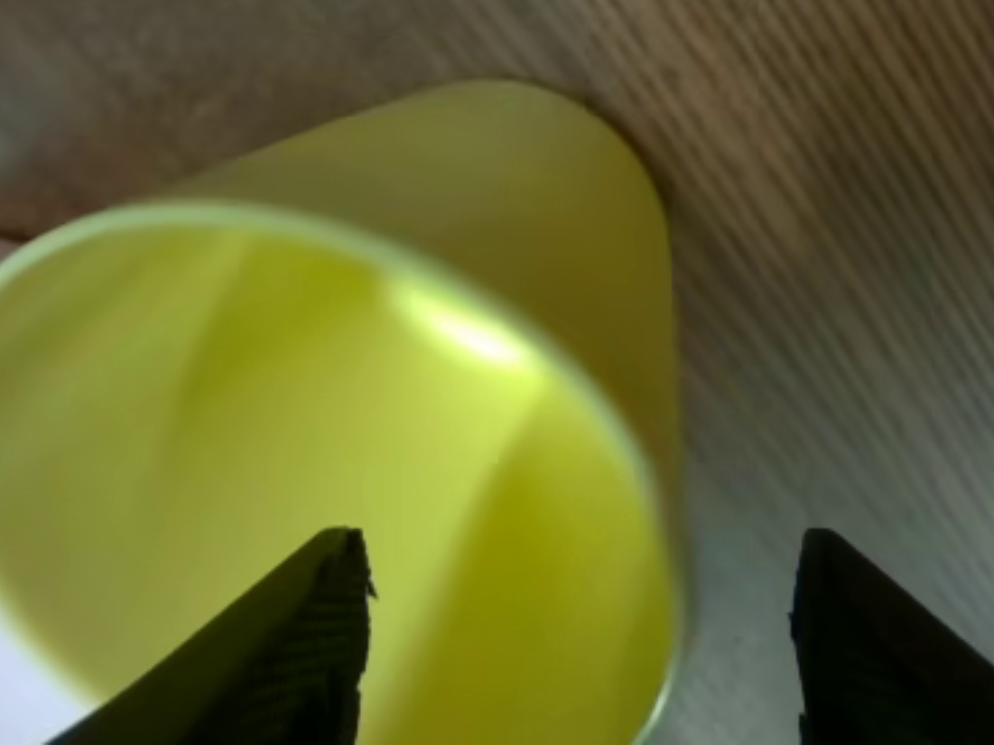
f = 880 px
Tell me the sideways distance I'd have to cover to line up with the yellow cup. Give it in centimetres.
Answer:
4.2 cm left.
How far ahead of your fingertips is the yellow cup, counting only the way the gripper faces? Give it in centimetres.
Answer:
6.2 cm.
